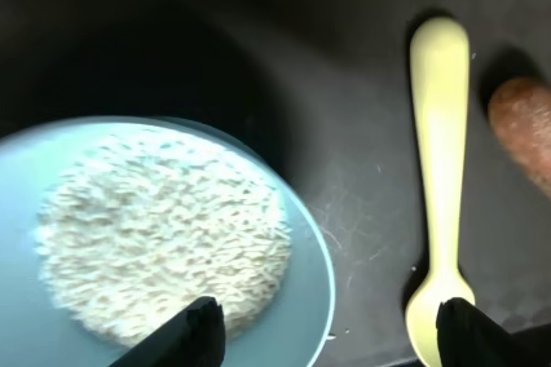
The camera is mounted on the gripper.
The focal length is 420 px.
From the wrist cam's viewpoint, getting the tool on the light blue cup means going down.
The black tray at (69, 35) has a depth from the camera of 139 mm.
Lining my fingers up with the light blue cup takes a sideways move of 107 mm left.
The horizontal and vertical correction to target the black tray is 86 mm left and 52 mm up.
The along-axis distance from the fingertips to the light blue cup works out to 29 mm.
